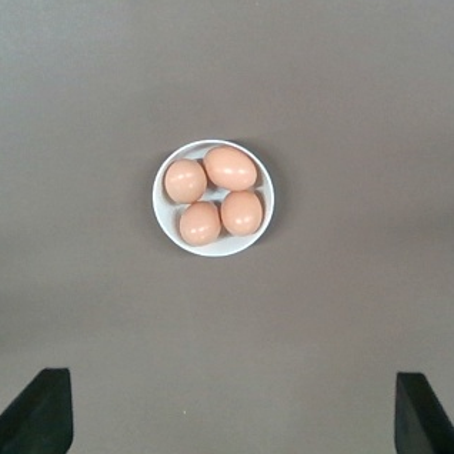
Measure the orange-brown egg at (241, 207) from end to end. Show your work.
Real size: about 4.2 cm
Opposite edges: (241, 192), (241, 234)
Size in pixels = 234 - 192 = 42 px
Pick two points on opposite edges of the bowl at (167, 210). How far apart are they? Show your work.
Real size: about 12.0 cm
Opposite edges: (153, 198), (273, 198)
Size in pixels = 273 - 153 = 120 px
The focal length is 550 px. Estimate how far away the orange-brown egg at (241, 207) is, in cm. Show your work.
Distance = focal length * real size / size in pixels = 550 * 4.2 / 42 = 55.0 cm
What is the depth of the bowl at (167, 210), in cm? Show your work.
Distance = focal length * real size / size in pixels = 550 * 12.0 / 120 = 55.0 cm
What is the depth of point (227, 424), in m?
0.66
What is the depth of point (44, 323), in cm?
62.0
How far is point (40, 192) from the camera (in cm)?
58.5
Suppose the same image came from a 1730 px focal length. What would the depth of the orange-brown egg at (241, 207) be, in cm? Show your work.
Distance = focal length * real size / size in pixels = 1730 * 4.2 / 42 = 173.0 cm
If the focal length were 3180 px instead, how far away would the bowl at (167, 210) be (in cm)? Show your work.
Distance = focal length * real size / size in pixels = 3180 * 12.0 / 120 = 318.0 cm
